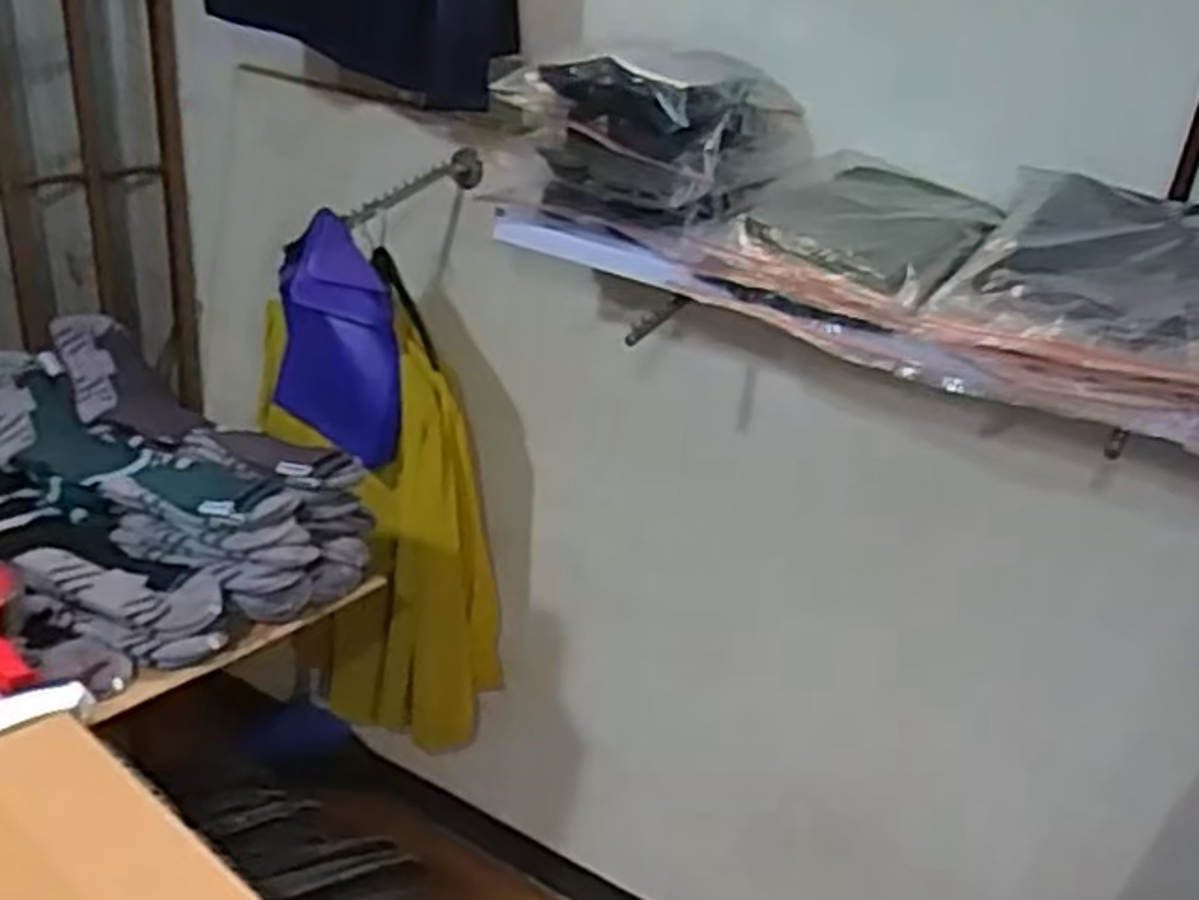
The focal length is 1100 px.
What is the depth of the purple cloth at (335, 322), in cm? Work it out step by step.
Endpoints: (344, 219), (330, 445)
Actual size: about 32.8 cm
Size in the image = sqrt((344 - 330)^2 + (445 - 219)^2) = 226 px
Depth = focal length * actual size / size in the image = 1100 * 32.8 / 226 = 159.6 cm
